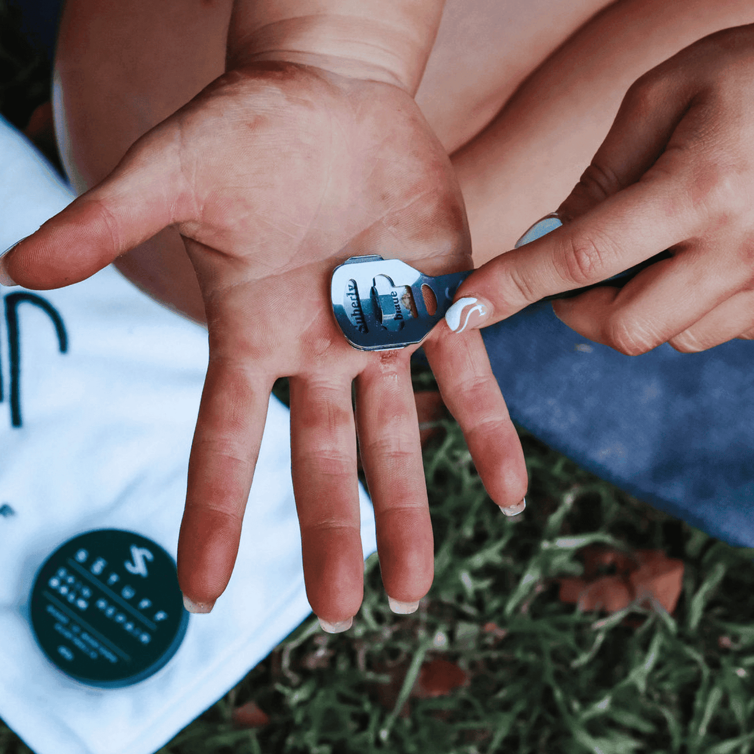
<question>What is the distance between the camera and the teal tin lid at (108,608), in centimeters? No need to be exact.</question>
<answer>About 51 cm</answer>
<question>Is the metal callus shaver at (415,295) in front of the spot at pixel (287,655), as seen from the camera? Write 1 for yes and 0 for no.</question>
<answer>1</answer>
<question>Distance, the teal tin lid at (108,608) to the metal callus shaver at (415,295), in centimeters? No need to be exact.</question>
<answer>About 20 cm</answer>
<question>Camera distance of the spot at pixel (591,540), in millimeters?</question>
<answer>About 576 mm</answer>
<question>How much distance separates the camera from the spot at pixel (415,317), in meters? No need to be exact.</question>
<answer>About 0.41 m</answer>
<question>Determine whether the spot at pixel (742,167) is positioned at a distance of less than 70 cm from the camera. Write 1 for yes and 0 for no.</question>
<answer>1</answer>
